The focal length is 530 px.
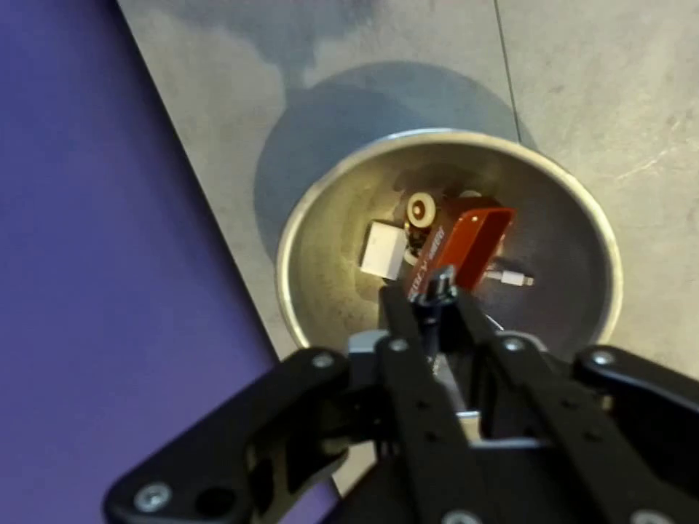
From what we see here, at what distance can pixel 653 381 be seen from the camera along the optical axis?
113mm

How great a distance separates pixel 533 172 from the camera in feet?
1.021

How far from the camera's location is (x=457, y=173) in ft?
1.137

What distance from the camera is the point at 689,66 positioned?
0.305 meters

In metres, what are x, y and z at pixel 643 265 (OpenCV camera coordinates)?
(0.196, 0.002, 0.366)

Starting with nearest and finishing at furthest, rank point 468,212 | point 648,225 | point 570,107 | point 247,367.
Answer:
point 468,212, point 570,107, point 648,225, point 247,367

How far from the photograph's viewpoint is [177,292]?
1.224ft

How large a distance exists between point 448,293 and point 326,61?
0.728 feet

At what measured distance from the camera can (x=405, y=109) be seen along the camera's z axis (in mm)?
342

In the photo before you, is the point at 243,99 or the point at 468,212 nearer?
the point at 468,212

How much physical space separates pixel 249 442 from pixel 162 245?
0.296 meters

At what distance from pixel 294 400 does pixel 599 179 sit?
0.990 ft

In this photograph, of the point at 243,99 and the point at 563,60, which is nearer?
the point at 563,60

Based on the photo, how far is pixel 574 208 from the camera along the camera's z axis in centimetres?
28.8

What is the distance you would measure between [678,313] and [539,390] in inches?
13.17

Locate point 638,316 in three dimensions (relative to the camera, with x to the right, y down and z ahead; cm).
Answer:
(20.3, 3.9, 38.4)

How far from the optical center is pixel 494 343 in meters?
0.130

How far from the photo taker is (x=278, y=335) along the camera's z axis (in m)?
0.447

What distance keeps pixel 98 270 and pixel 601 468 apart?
12.12 inches

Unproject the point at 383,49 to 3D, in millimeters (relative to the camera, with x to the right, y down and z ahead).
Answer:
(20, -129, 326)

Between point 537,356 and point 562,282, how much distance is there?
24.8 cm

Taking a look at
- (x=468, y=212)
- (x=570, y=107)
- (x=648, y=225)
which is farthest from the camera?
(x=648, y=225)

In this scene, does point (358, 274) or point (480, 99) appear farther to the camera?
point (358, 274)
